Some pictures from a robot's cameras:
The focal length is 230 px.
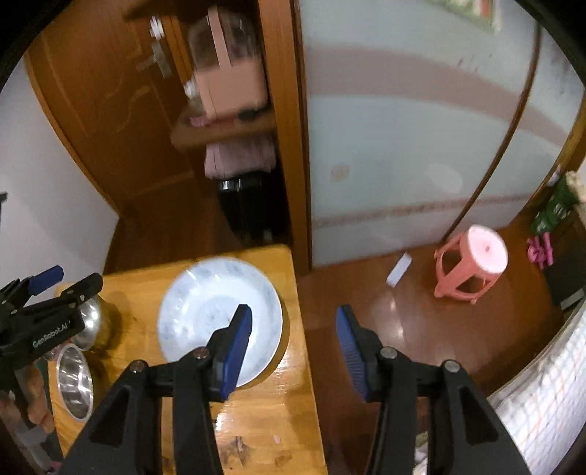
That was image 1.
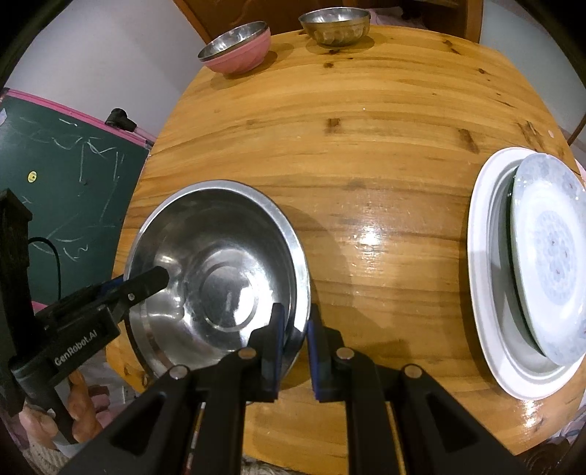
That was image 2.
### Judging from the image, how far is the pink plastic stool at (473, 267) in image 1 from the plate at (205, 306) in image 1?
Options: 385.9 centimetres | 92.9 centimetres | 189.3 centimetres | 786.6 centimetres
92.9 centimetres

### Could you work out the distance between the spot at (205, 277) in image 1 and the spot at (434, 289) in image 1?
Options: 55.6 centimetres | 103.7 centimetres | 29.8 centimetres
103.7 centimetres

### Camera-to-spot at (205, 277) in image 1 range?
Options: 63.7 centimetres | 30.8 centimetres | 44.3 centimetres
30.8 centimetres

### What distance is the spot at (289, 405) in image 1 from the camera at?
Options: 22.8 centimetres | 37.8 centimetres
22.8 centimetres

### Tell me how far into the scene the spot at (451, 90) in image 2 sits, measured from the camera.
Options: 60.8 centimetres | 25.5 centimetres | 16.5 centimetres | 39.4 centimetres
16.5 centimetres

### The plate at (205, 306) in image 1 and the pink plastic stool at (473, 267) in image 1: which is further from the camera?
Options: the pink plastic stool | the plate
the pink plastic stool

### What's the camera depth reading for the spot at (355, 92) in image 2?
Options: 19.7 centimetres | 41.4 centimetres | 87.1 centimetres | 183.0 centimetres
19.7 centimetres

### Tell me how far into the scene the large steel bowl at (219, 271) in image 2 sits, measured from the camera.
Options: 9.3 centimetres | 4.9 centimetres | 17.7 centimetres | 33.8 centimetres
17.7 centimetres

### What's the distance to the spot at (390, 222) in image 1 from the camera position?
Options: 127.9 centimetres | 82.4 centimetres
82.4 centimetres

